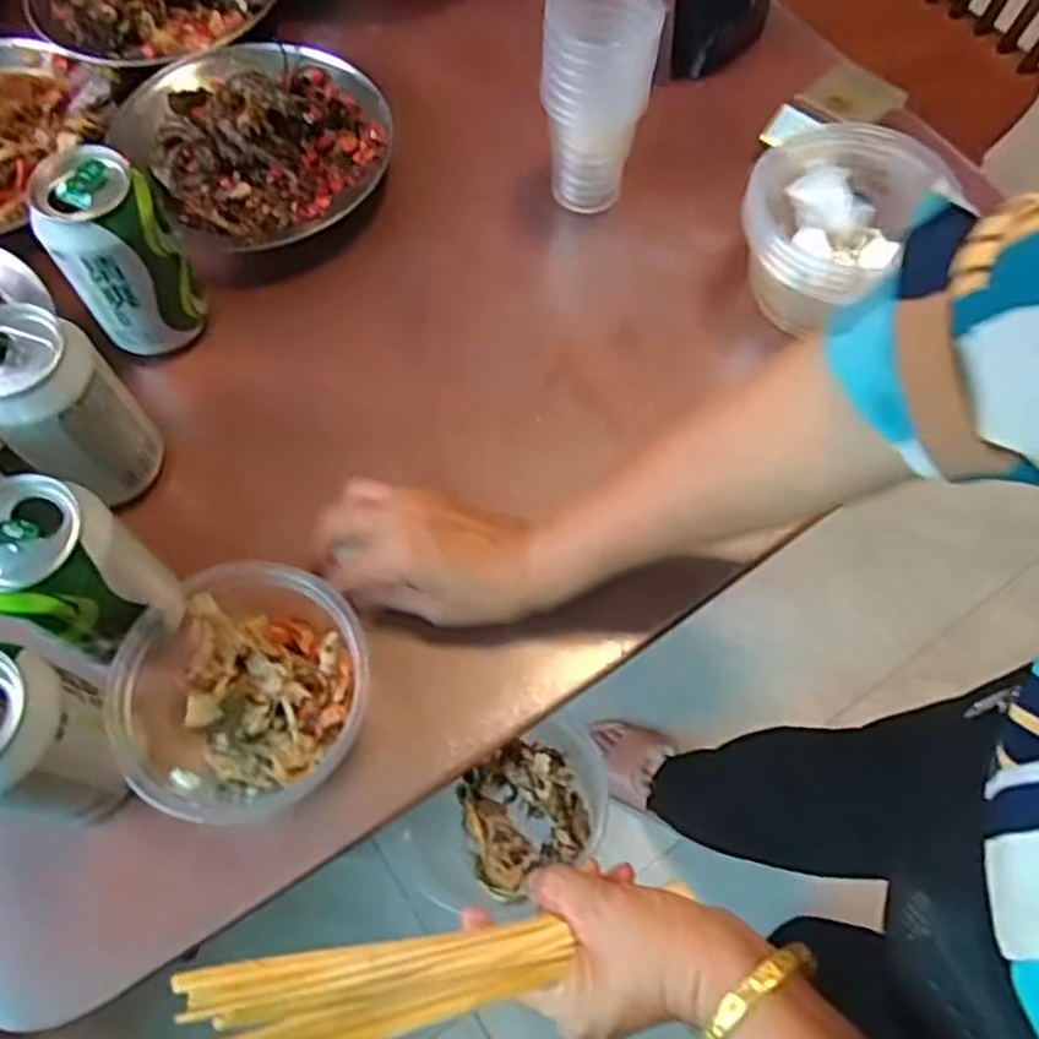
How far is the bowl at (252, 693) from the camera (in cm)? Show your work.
Edges: (103, 693), (366, 693)
True span ≈ 12.9 cm
Span in the image = 366 - 103 = 263 px
Focal length ≈ 830 px
Distance = focal length * true span / span in the image = 830 * 12.9 / 263 = 40.7 cm
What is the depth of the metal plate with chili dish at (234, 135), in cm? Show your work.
Edges: (107, 142), (392, 142)
True span ≈ 19.7 cm
Span in the image = 392 - 107 = 285 px
Distance = focal length * true span / span in the image = 830 * 19.7 / 285 = 57.4 cm
